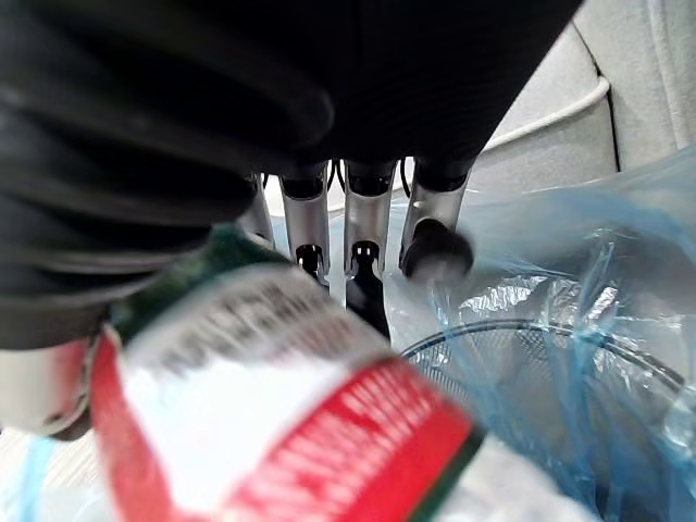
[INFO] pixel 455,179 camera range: 4.1 inches
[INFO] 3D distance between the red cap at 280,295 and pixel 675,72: red cap not found
